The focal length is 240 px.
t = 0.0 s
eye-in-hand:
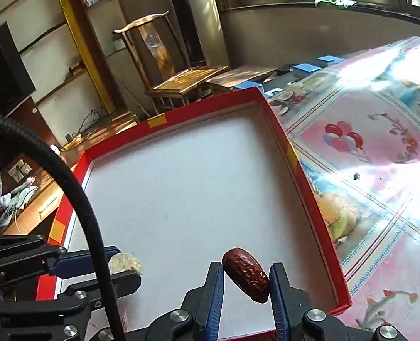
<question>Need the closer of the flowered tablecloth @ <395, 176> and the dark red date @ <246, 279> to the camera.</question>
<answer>dark red date</answer>
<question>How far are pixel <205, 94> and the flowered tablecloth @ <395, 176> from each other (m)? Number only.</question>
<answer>1.375</answer>
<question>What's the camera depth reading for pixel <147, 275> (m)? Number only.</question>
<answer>0.175</answer>
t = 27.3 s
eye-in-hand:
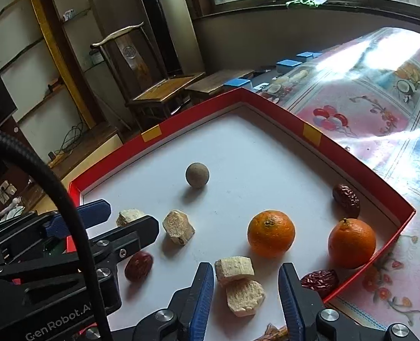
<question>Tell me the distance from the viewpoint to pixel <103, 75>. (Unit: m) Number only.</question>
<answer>1.610</answer>
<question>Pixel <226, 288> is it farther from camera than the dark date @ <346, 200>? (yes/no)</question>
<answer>no</answer>
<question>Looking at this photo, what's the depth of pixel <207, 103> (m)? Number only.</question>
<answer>0.304</answer>
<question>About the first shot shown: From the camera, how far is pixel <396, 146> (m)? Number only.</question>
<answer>0.207</answer>
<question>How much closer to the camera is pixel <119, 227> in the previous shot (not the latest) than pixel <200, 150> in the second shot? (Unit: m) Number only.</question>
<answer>0.052</answer>
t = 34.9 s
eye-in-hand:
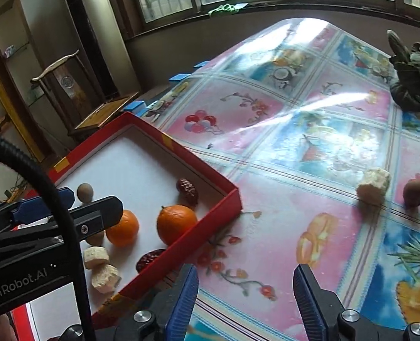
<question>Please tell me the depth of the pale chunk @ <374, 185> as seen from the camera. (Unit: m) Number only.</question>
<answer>0.160</answer>
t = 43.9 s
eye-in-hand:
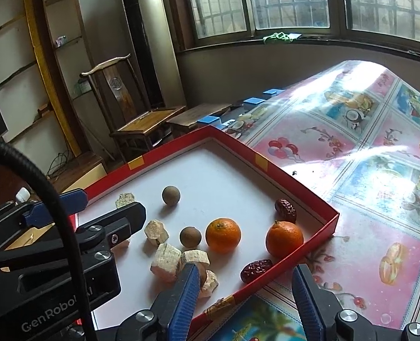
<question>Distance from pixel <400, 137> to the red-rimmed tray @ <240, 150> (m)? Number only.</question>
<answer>0.299</answer>
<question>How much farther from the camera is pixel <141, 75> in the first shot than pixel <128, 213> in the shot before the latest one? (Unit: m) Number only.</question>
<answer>1.288</answer>
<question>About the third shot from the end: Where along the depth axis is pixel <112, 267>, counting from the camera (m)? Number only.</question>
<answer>0.096</answer>
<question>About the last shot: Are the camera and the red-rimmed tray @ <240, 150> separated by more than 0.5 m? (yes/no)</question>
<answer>no</answer>
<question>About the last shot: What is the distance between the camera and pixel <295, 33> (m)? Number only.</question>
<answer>1.308</answer>
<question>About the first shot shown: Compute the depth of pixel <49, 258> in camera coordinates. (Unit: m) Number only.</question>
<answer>0.138</answer>
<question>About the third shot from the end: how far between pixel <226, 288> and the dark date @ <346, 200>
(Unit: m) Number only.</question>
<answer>0.115</answer>
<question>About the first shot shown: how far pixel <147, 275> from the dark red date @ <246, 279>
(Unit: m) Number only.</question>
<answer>0.104</answer>
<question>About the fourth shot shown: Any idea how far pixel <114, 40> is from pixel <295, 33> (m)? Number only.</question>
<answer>1.357</answer>
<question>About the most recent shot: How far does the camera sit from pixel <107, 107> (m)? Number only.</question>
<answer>1.606</answer>
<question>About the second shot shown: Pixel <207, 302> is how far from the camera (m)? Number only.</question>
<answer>0.092</answer>
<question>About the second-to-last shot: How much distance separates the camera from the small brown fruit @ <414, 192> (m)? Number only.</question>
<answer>0.148</answer>
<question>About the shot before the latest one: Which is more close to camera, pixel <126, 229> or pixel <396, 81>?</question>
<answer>pixel <126, 229></answer>
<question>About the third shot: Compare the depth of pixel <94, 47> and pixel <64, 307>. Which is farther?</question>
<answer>pixel <94, 47></answer>
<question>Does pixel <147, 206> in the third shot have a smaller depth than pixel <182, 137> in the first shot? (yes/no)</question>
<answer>yes</answer>
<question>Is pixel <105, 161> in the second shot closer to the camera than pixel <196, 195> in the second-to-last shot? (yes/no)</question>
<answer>no</answer>
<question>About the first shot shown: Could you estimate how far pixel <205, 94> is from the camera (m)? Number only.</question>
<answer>1.457</answer>
